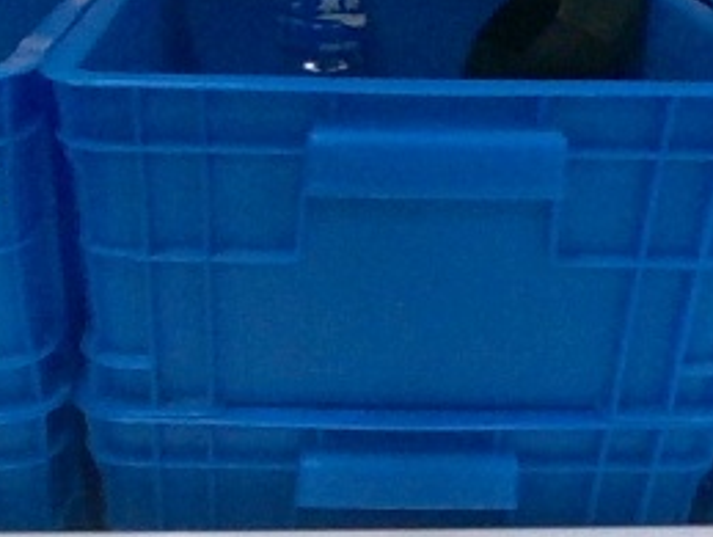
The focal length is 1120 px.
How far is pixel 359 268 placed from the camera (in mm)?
483

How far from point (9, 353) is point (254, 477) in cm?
12.8

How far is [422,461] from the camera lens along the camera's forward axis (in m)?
0.513

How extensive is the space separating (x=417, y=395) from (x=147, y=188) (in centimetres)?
15.5

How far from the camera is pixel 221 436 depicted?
20.29 inches

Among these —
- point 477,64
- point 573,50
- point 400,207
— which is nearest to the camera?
point 400,207

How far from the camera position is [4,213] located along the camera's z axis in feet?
1.521

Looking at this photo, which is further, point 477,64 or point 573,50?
point 477,64

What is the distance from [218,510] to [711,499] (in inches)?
10.43

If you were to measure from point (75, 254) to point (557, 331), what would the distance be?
22.5 centimetres

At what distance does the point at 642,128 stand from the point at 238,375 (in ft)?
0.665

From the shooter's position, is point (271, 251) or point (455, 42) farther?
point (455, 42)

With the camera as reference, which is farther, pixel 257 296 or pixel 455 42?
pixel 455 42

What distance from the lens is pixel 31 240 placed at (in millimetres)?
483

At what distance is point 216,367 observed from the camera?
500mm

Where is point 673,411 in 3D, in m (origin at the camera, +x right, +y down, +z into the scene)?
(0.147, 0.068, 0.522)

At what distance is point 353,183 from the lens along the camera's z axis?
450 millimetres

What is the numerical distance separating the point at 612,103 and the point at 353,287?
130 mm

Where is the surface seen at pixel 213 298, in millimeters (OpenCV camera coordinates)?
(-63, 14, 486)

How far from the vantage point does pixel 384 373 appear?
0.507m

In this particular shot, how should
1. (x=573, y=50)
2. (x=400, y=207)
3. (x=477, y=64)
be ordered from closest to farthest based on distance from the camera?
(x=400, y=207), (x=573, y=50), (x=477, y=64)

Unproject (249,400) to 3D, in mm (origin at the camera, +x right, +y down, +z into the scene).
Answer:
(-50, 62, 511)

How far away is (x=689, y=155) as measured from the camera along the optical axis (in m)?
0.466
